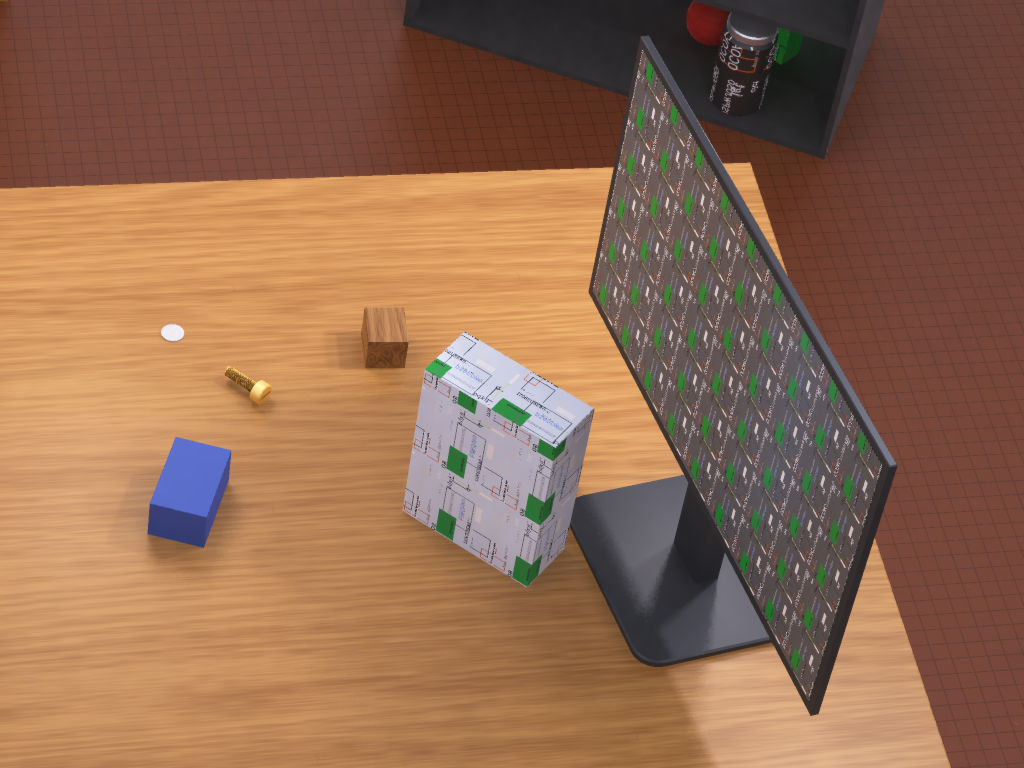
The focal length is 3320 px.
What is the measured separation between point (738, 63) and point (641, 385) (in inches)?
62.80

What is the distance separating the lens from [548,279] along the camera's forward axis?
3544 mm

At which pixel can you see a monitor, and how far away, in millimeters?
[724,417], 3094 millimeters

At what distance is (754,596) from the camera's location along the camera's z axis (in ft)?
10.181

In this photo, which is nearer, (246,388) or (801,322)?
(801,322)

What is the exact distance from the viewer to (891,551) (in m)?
4.335

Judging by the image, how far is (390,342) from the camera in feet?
11.148

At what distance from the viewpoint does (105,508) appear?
10.657ft

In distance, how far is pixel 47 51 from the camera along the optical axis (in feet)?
15.707

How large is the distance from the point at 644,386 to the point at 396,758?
0.458 meters

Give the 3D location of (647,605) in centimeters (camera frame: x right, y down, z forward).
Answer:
(13.2, 21.6, 323.9)

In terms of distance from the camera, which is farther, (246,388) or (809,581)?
(246,388)

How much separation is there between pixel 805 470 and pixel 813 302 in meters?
1.710

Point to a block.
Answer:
[384,337]

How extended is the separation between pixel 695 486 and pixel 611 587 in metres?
0.140

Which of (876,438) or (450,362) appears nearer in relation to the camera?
(876,438)

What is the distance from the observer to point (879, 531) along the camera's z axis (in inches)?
171.53

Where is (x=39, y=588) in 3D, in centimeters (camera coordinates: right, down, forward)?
(-45.1, 19.5, 317.0)

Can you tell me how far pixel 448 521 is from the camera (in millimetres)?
3260
